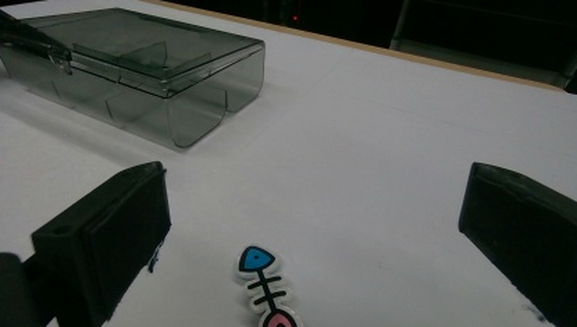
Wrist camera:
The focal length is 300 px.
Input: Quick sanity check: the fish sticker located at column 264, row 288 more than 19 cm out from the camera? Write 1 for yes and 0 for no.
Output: 0
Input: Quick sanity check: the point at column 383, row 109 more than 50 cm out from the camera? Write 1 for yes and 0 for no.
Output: 0
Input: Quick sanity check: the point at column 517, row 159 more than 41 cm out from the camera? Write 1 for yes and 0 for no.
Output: 0
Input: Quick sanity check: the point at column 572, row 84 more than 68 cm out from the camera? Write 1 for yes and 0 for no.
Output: 1
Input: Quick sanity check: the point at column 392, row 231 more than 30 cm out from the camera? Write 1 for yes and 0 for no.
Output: 0
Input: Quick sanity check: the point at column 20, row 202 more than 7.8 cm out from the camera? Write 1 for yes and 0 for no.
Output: 1
